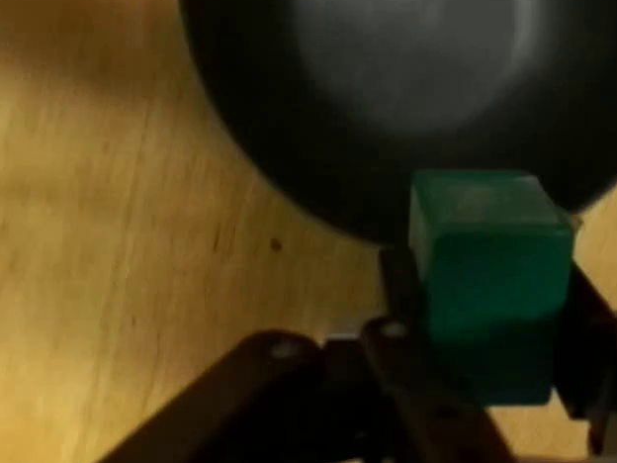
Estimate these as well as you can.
1. Find the green block and give the pixel.
<495, 282>
2. Give the pixel coordinates of the table.
<50, 381>
3. Pixel <556, 161> and pixel <98, 205>: distance in mm? Leave out the unit.
179
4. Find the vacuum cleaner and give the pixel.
No vacuum cleaner visible.
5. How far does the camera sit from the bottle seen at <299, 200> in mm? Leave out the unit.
No bottle in this image.
6. Give me the depth of pixel <438, 156>. Report lengths in mm. Leave out the unit.
294
